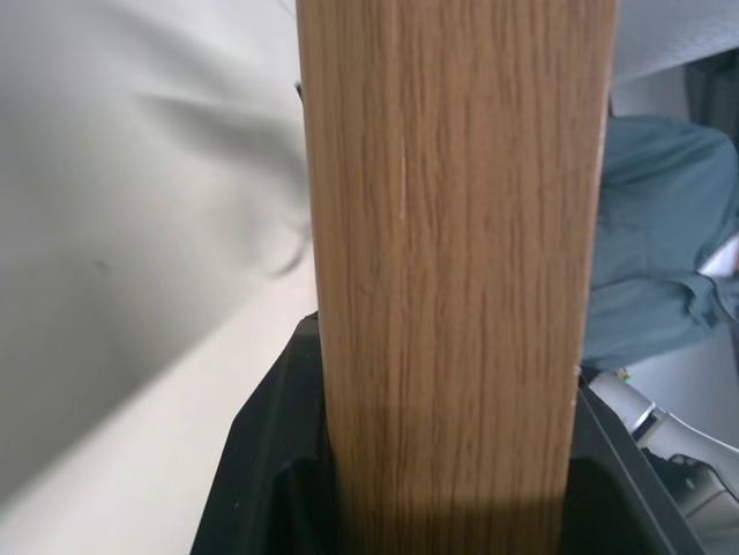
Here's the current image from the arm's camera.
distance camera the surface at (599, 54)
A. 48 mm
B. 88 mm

A

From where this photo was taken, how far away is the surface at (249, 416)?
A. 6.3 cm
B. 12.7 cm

A

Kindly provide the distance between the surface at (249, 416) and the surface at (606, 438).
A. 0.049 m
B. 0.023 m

A

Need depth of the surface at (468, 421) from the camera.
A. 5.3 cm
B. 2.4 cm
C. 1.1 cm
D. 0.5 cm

A

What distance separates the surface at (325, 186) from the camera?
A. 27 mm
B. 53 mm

B

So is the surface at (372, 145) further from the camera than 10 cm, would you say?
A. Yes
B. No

B

